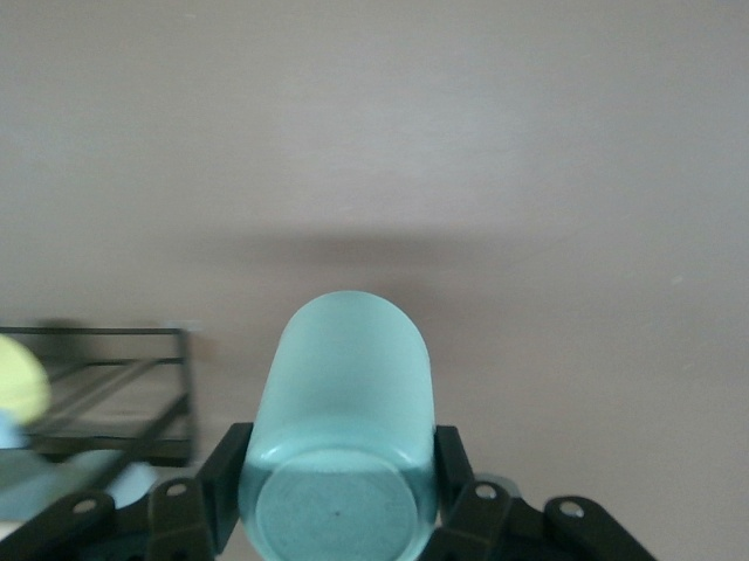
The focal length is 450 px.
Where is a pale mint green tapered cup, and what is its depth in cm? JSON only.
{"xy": [336, 485], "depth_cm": 12.2}
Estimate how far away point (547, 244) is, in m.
0.378
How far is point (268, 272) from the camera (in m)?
0.389
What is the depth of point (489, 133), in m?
0.361
